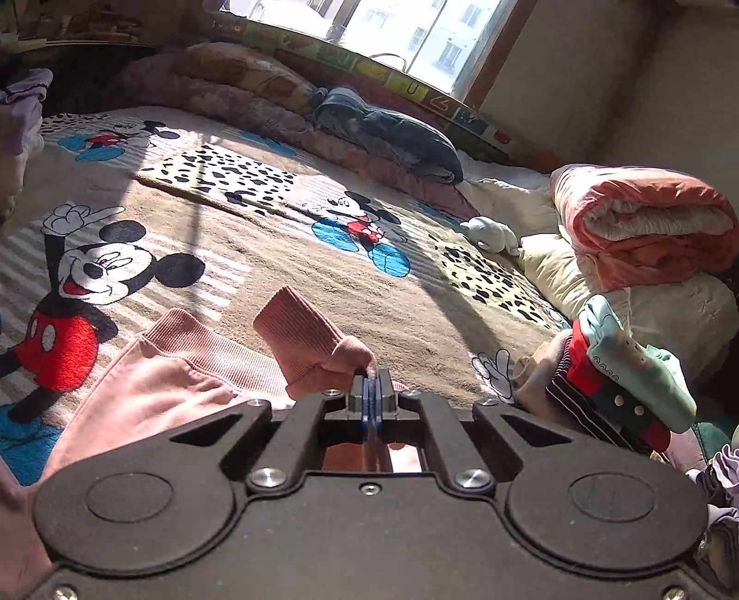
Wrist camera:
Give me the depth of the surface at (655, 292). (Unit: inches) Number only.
24.1
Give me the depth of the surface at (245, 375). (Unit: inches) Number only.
10.4
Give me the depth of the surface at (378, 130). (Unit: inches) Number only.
41.8
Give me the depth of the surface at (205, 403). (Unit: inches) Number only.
8.8
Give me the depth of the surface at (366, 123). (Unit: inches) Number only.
41.2
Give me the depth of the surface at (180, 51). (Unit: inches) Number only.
36.7
